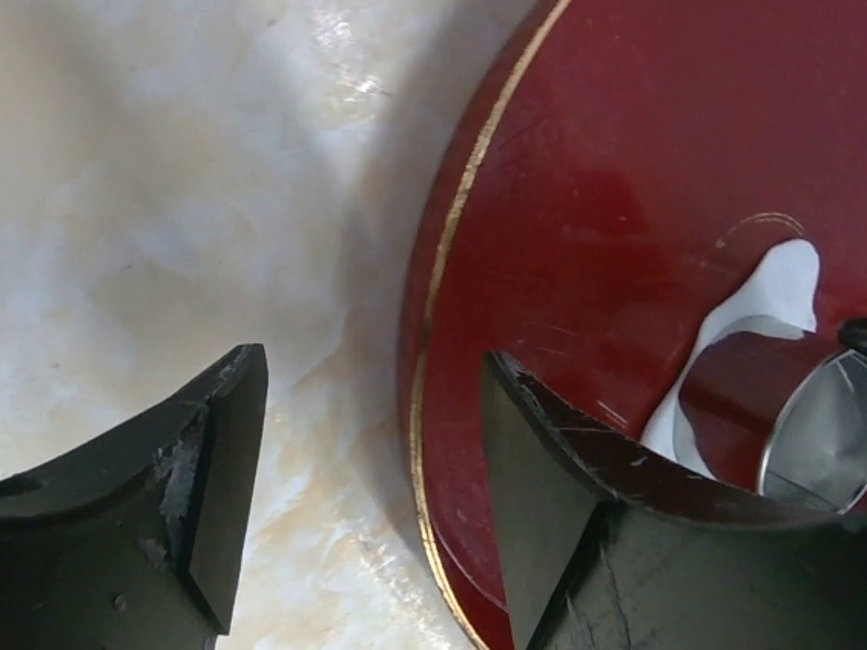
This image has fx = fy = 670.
Q: Find: distance between gripper tips and the round glossy red plate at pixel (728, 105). [cm]
A: Close to 15.3 centimetres.
